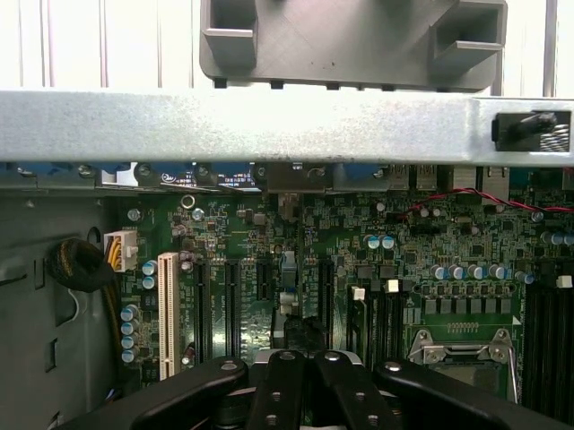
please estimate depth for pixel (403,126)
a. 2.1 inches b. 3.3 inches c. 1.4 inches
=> b
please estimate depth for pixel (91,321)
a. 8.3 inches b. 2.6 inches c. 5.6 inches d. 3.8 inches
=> a
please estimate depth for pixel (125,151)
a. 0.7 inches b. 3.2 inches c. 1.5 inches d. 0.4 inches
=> b
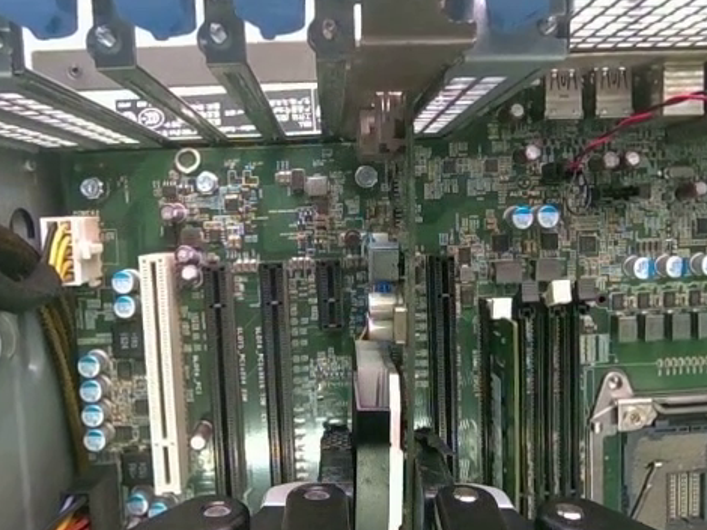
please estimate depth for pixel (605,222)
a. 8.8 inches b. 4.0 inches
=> a
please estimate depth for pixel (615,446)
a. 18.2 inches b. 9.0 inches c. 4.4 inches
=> b
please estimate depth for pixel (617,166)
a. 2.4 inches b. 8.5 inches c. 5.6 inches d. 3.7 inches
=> b
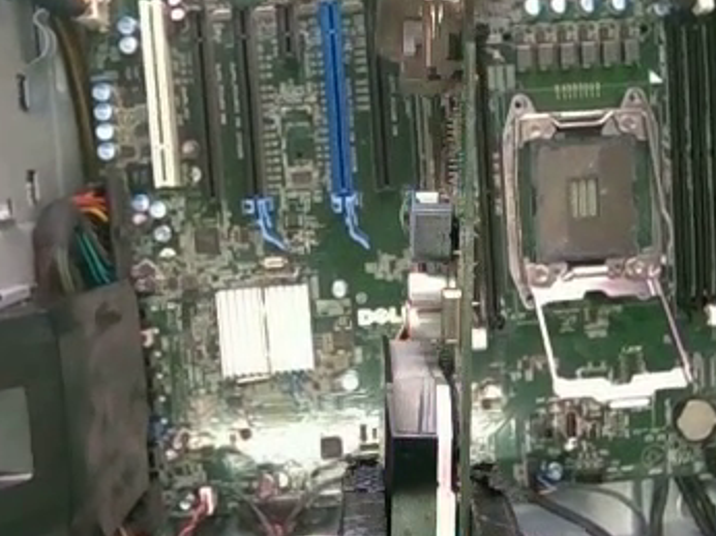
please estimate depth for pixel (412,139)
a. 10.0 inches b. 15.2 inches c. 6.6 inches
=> b
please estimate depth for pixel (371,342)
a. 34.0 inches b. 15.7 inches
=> b
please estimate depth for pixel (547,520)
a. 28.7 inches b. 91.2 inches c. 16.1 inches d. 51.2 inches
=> c
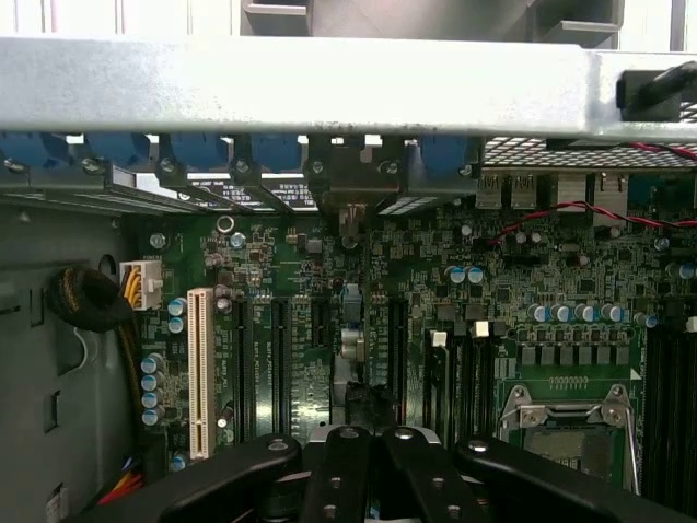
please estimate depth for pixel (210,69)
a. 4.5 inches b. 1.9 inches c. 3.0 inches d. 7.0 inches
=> c
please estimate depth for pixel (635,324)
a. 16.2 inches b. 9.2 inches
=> b
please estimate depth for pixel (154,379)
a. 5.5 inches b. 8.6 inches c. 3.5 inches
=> b
